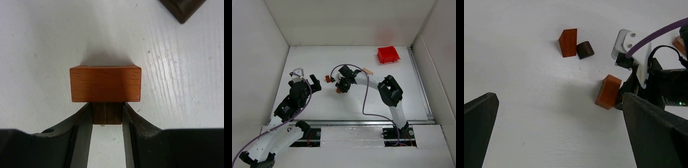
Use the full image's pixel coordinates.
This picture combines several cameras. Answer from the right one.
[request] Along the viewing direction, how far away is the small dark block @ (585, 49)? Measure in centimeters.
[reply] The depth is 42.7 centimeters.
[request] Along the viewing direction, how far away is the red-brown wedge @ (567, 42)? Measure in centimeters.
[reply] The depth is 41.3 centimeters.
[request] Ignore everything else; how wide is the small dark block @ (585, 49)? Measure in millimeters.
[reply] It measures about 32 millimeters.
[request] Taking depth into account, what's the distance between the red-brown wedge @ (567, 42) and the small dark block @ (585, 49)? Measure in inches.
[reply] roughly 1.5 inches
